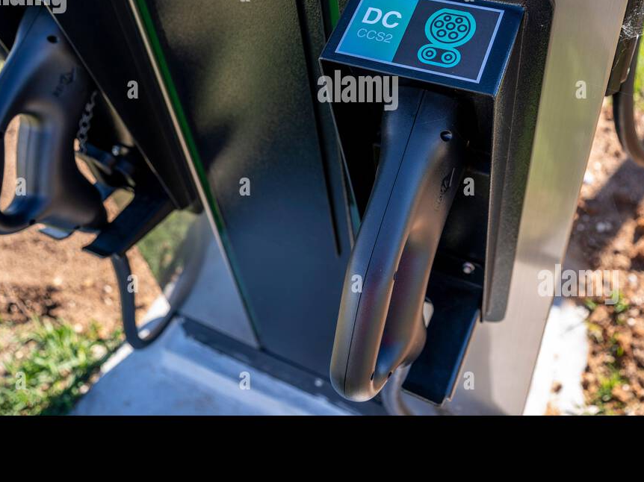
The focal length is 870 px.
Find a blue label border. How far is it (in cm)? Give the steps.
Position in the image: (416, 7)
Opposite edges: (347, 27), (494, 37)
Span in pixels = √((494 − 347)² + (37 − 27)²) = 147 px
True span ≈ 10.6 cm
Depth = focal length × true span ÷ span in pixels = 870 × 10.6 ÷ 147 = 62.7 cm
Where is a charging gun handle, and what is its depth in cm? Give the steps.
Position in the image: (397, 243)
Opposite edges: (357, 398), (432, 92)
Span in pixels = √((432 − 357)² + (398 − 92)²) = 315 px
True span ≈ 22.8 cm
Depth = focal length × true span ÷ span in pixels = 870 × 22.8 ÷ 315 = 63.0 cm
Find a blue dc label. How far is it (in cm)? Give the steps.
Position in the image: (421, 33)
Opposite edges: (349, 25), (491, 40)
Span in pixels = √((491 − 349)² + (40 − 25)²) = 143 px
True span ≈ 10.1 cm
Depth = focal length × true span ÷ span in pixels = 870 × 10.1 ÷ 143 = 61.4 cm
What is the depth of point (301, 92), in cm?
81.6
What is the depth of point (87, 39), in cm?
82.6
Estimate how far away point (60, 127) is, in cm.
85.7
